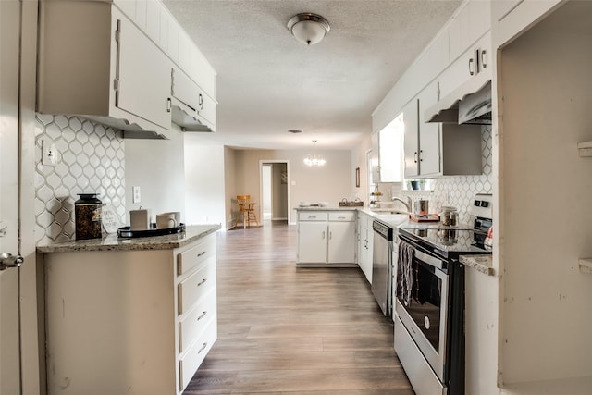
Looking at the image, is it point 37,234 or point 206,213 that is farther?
point 206,213

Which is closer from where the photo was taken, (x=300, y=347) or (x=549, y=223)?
(x=549, y=223)

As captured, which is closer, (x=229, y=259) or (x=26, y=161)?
(x=26, y=161)

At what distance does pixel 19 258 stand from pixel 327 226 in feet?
10.6

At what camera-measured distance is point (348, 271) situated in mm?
3756

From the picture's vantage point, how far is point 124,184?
1.87 metres

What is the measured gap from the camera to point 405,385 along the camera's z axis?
160 cm

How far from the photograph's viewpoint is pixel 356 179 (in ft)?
26.0

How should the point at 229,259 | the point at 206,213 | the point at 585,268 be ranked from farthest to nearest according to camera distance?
the point at 206,213, the point at 229,259, the point at 585,268

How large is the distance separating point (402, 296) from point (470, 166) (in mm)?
1049

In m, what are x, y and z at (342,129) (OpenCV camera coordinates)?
(0.98, -1.41, 5.62)

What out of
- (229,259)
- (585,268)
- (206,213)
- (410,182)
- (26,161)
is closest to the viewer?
(585,268)

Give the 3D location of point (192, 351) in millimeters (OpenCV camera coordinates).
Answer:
(-611, 915, 1590)

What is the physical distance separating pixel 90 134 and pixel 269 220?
8.23 metres

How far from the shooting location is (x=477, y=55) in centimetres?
157

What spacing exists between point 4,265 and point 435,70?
278 cm

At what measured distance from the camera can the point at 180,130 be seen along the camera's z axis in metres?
2.52

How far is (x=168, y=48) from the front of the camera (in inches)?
69.4

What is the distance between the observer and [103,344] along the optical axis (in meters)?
1.36

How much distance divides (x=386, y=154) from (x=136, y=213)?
10.0ft

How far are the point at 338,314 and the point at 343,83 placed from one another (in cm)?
243

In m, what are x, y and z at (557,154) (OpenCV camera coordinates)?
(0.96, -0.16, 0.98)

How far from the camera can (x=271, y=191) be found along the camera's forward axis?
988cm
